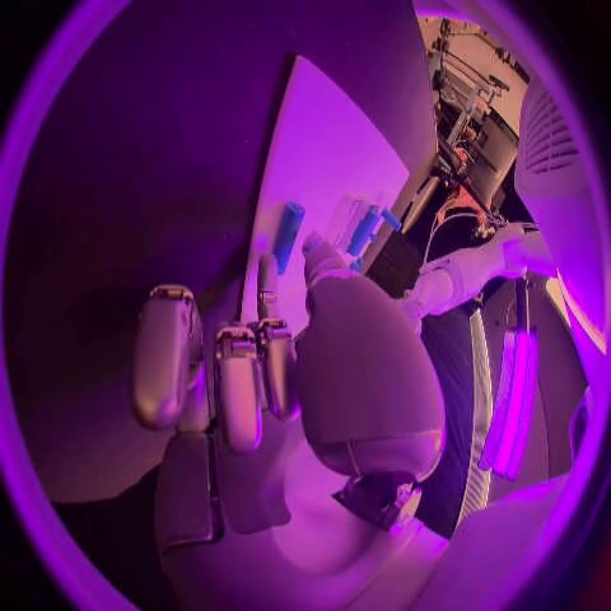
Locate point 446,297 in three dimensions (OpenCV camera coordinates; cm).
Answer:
(34.1, -1.4, 31.5)

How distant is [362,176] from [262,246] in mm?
135

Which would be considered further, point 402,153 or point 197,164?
point 402,153

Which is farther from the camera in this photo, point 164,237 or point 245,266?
point 245,266

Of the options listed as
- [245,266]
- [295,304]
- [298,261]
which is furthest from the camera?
[295,304]

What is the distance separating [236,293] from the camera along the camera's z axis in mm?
145

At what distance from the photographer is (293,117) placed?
0.245 ft

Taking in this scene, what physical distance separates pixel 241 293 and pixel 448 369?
6.722ft

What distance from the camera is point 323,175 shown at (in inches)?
4.94

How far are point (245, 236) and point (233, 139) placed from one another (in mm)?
55

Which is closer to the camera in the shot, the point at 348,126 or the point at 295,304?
the point at 348,126

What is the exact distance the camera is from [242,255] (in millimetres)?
123

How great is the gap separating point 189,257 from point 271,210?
0.061 m

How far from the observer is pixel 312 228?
0.166 meters

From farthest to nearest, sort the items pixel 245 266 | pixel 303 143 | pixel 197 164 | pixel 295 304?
pixel 295 304
pixel 245 266
pixel 303 143
pixel 197 164

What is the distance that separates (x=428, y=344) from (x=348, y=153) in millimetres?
1787

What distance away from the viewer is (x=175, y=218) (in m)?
0.068

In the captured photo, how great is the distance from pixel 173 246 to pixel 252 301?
0.315 feet

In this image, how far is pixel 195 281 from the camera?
0.103 meters

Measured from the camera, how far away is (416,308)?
338 millimetres

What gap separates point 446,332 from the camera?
1593 mm

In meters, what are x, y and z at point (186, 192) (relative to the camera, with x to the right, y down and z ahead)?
(-0.056, -0.044, 0.065)

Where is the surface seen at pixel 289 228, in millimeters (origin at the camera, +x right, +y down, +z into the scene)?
(-8, -44, 117)
